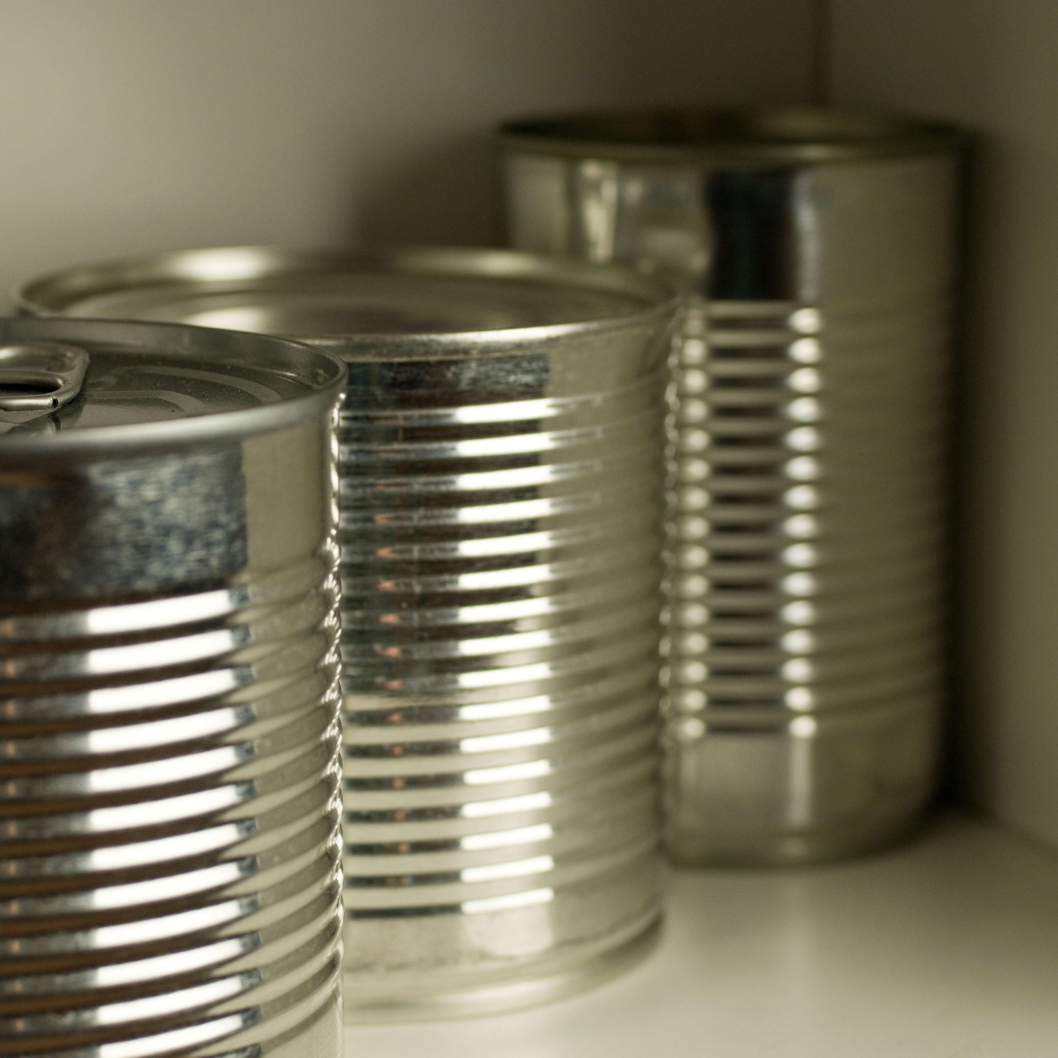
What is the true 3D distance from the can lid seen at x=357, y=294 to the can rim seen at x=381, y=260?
0.013 m
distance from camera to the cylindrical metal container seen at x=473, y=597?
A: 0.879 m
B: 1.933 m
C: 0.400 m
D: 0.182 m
C: 0.400 m
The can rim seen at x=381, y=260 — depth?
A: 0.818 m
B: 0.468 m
B: 0.468 m
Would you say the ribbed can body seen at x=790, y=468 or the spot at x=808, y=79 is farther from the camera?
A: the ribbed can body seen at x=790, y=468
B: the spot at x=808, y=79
B: the spot at x=808, y=79
